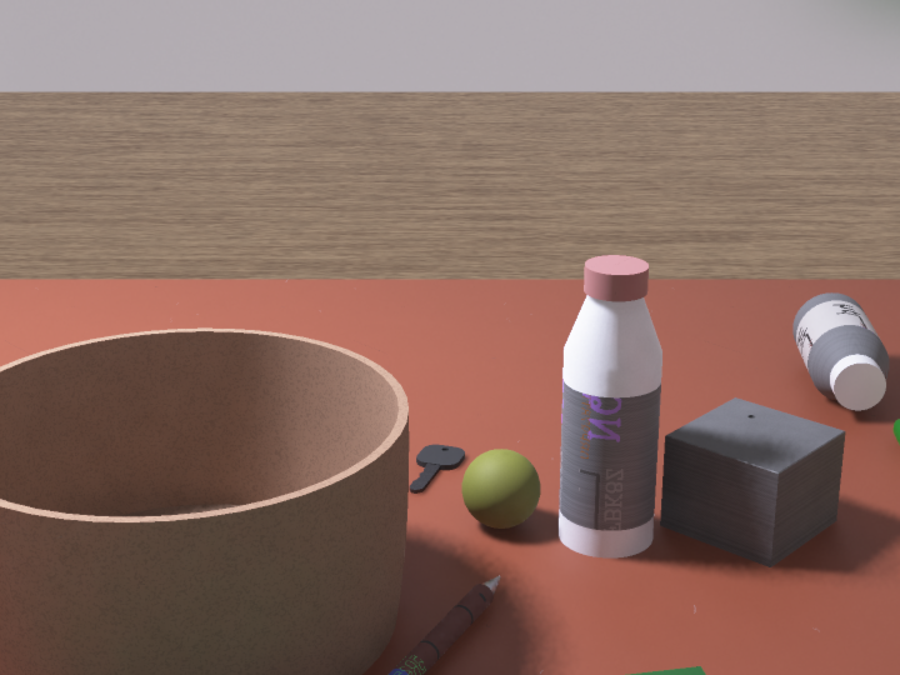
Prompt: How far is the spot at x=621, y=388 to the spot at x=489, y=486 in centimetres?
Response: 8.8

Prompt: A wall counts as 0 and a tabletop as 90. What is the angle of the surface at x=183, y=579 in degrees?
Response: 1

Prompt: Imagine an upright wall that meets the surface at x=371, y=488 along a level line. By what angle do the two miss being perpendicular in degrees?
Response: 90

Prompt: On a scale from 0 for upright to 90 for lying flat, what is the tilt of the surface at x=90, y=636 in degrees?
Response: 3

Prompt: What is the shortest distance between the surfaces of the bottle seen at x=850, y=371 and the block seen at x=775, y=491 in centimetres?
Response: 10.8

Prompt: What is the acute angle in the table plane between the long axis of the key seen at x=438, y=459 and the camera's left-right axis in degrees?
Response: 71

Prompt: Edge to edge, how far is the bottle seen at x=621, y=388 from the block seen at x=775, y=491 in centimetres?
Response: 0.7

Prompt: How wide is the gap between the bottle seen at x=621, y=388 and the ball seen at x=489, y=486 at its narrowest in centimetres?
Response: 1.0

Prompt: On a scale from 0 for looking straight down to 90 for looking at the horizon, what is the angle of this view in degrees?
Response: 69

